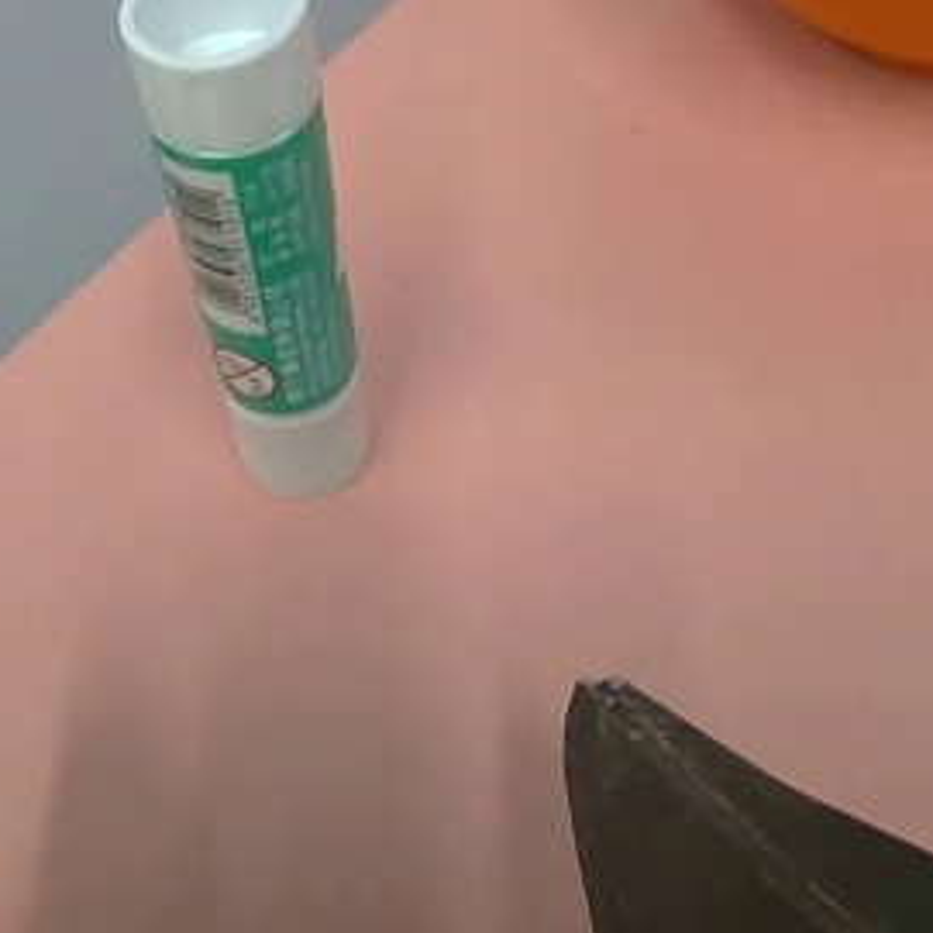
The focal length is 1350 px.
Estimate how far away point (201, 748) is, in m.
0.18
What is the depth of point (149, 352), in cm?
21.8
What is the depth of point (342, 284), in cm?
17.2
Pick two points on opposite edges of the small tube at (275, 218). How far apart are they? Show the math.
Real size: about 1.8 cm
Edges: (181, 232), (334, 210)
Size in the image = sqrt((334 - 181)^2 + (232 - 210)^2) = 155 px
